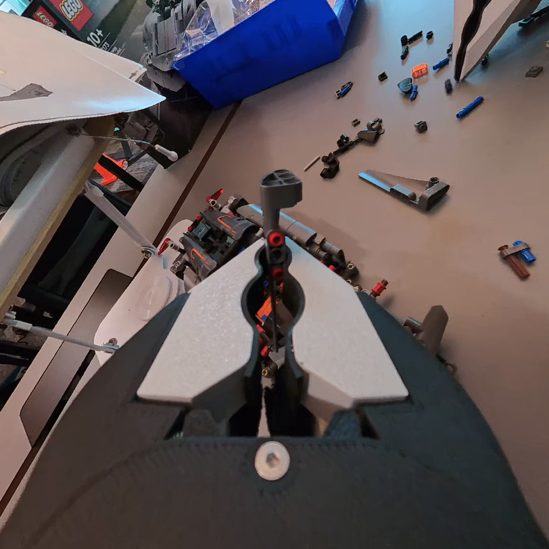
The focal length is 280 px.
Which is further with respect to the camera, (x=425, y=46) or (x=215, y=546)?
(x=425, y=46)

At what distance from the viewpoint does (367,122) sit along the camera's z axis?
0.302 metres

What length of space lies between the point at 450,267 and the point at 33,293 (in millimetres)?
1344

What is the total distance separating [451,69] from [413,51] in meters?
0.070

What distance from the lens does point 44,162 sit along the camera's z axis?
23.0 cm

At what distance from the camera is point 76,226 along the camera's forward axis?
1.119 m

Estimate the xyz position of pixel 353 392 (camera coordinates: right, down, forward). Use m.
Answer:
(0.018, 0.027, 0.065)

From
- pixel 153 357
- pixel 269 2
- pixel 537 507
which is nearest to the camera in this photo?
pixel 153 357

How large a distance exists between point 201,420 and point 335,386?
0.031m

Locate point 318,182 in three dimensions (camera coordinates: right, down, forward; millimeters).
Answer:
(49, -105, 313)

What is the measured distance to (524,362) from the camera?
161mm

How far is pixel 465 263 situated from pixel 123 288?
0.445 metres

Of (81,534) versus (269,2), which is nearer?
(81,534)

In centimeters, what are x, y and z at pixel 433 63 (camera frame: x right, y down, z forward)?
(17.3, -23.0, 29.8)

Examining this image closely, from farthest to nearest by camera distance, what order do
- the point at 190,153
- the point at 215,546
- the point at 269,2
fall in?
the point at 190,153, the point at 269,2, the point at 215,546

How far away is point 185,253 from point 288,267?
0.733 ft

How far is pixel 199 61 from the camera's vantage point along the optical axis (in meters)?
0.455

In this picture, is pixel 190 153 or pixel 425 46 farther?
pixel 190 153

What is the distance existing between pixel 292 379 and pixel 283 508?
0.030 metres

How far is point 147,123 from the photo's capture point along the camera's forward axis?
47.8cm

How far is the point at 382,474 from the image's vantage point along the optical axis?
48 mm

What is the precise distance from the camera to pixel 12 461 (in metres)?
0.387

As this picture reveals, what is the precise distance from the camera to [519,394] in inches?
6.18
